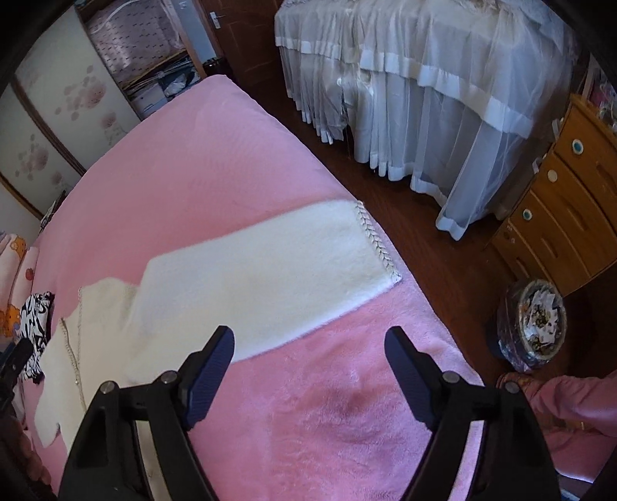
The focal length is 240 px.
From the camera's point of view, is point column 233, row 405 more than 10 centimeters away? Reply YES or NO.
YES
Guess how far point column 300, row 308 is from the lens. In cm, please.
25.9 centimeters
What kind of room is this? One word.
Bedroom
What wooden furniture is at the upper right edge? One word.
Drawers
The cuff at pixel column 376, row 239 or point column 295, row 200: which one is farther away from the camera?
point column 295, row 200
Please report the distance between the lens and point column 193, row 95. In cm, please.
73.1 centimeters
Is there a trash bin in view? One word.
Yes
